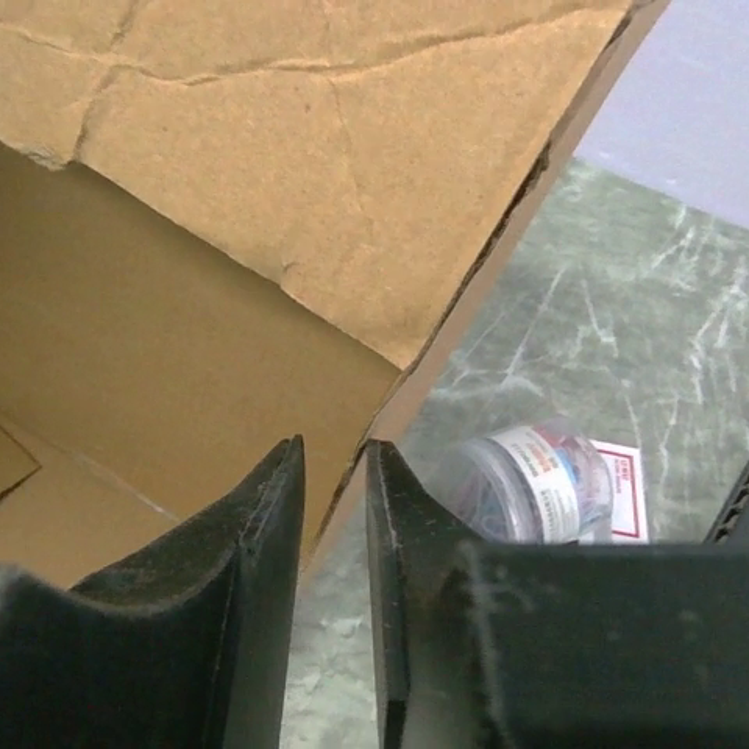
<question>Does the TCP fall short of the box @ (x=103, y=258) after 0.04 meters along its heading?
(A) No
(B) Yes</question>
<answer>(B) Yes</answer>
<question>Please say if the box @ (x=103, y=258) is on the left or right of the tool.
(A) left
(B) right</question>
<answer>(A) left</answer>
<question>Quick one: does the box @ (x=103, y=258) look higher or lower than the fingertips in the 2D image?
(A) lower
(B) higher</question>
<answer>(B) higher</answer>
